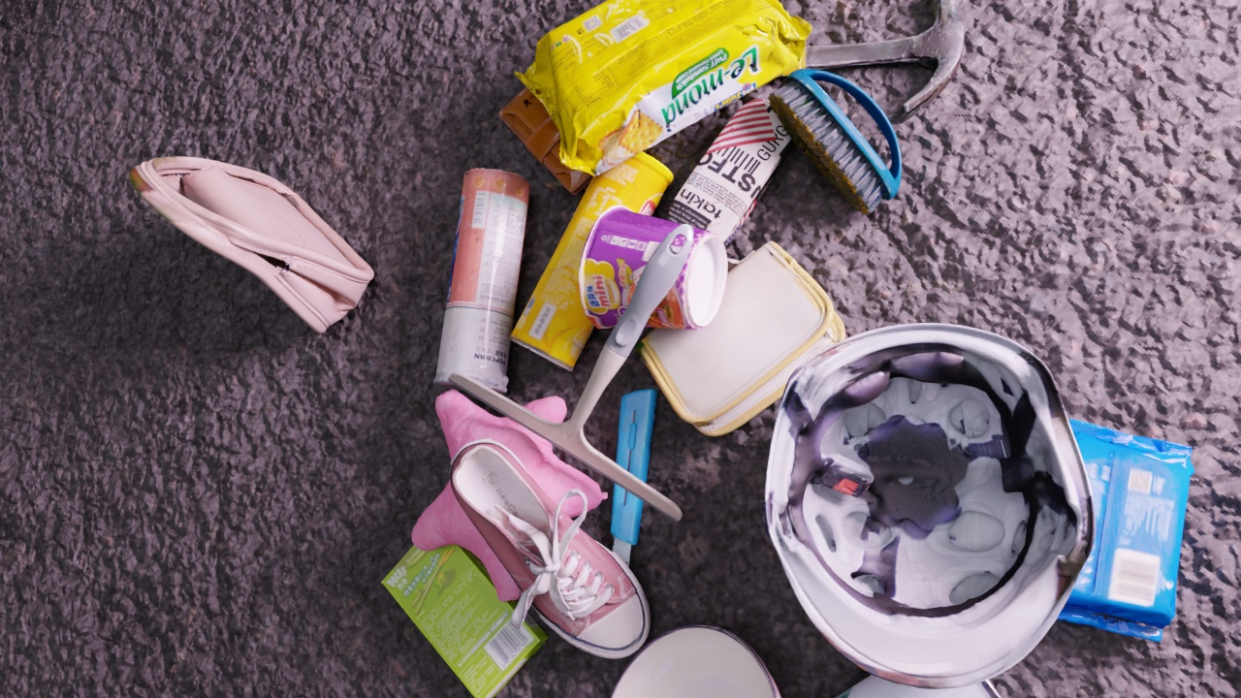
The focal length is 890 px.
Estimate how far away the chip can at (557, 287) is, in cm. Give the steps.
Edges: (644, 153), (539, 355)
Actual size parallel to the image plane ≈ 21.8 cm
Apparent size = √((644 - 539)² + (355 - 153)²) = 228 px
Depth = focal length · actual size / apparent size = 890 · 21.8 / 228 = 85.1 cm
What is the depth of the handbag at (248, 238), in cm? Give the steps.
Edges: (151, 159), (353, 309)
Actual size parallel to the image plane ≈ 24.8 cm
Apparent size = √((353 - 151)² + (309 - 159)²) = 252 px
Depth = focal length · actual size / apparent size = 890 · 24.8 / 252 = 87.6 cm
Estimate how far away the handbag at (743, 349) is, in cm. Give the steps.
Edges: (669, 402), (818, 283)
Actual size parallel to the image plane ≈ 17.5 cm
Apparent size = √((818 - 669)² + (402 - 283)²) = 191 px
Depth = focal length · actual size / apparent size = 890 · 17.5 / 191 = 81.5 cm
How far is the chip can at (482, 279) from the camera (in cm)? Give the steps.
Edges: (502, 170), (473, 380)
Actual size parallel to the image plane ≈ 21.0 cm
Apparent size = √((502 - 473)² + (380 - 170)²) = 212 px
Depth = focal length · actual size / apparent size = 890 · 21.0 / 212 = 88.2 cm
